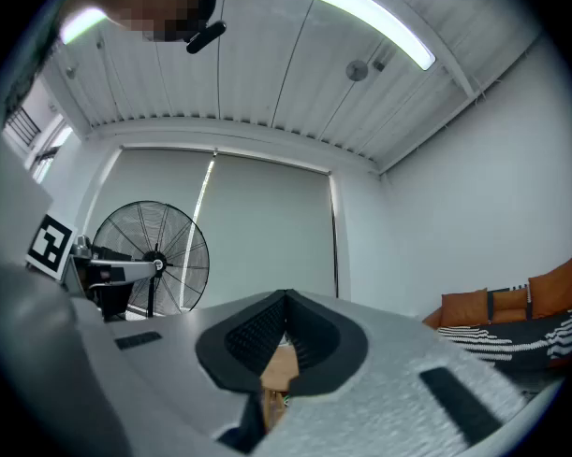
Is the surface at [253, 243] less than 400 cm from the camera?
Yes
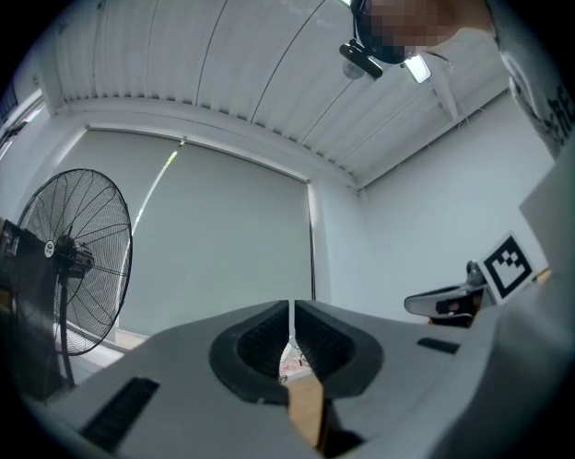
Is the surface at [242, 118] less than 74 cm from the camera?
No
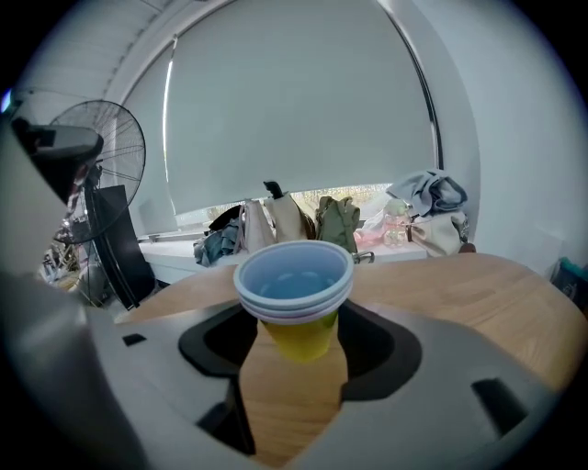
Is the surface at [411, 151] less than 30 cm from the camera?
No
